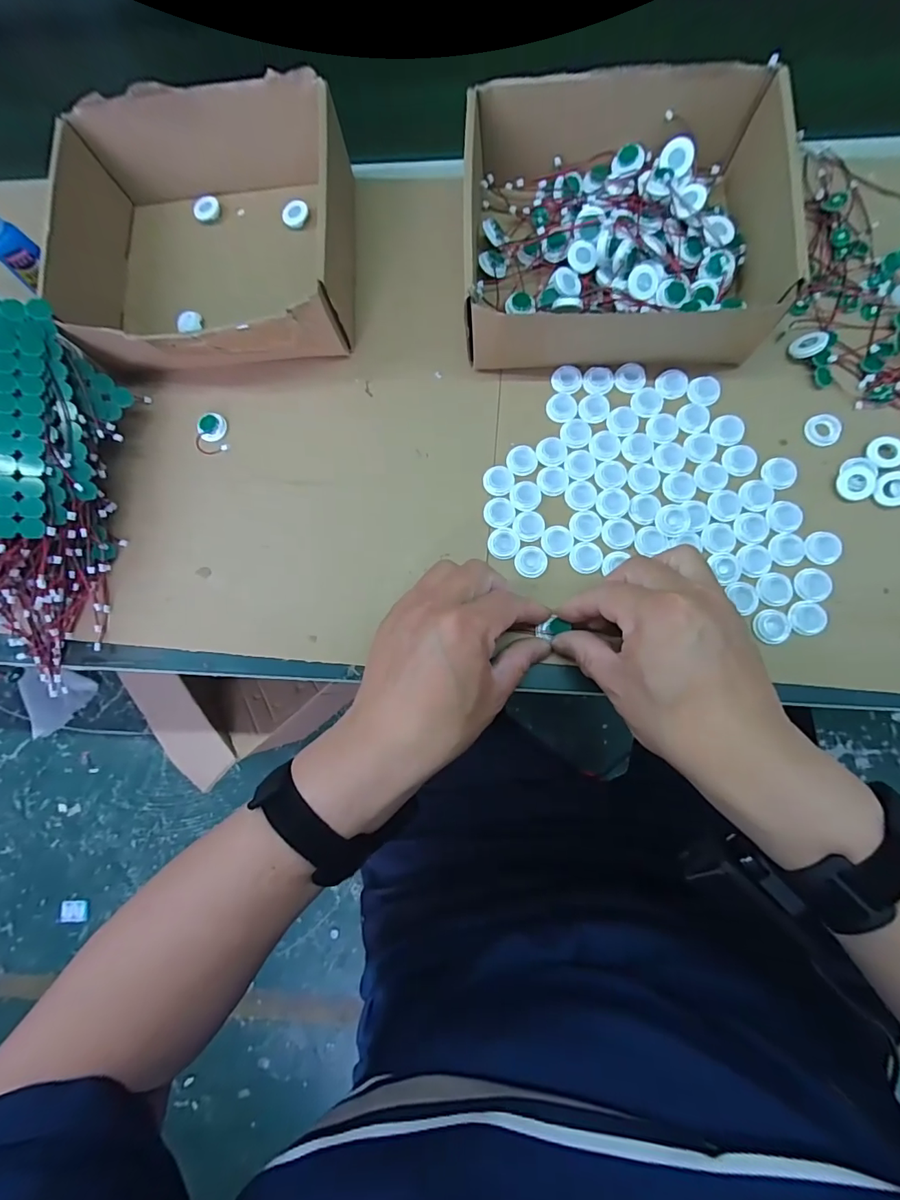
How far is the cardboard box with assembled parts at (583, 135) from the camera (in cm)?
34.3
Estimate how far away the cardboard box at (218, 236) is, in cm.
37.2
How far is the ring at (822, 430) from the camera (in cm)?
34.0
